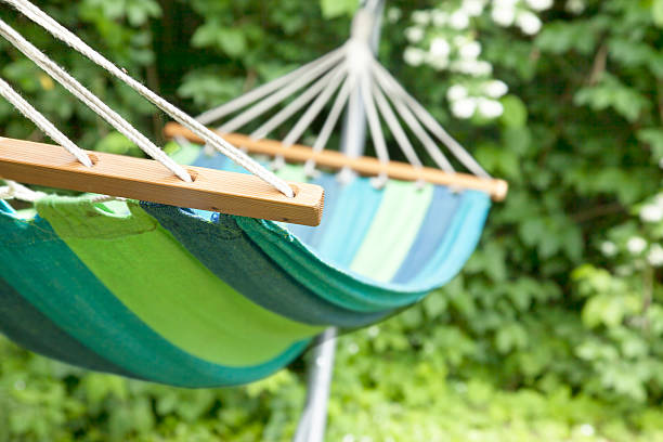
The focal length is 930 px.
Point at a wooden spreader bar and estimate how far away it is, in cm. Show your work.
Pixel: (355, 165)
Edges: (167, 129), (505, 191)
Size in pixels = sqrt((505 - 167)**2 + (191 - 129)**2) = 344 px
Physical size ~ 82.0 cm
Depth = focal length * physical size / size in pixels = 930 * 82.0 / 344 = 221.7 cm
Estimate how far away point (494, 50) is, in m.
2.654
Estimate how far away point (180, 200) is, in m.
1.350
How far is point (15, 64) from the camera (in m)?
2.386
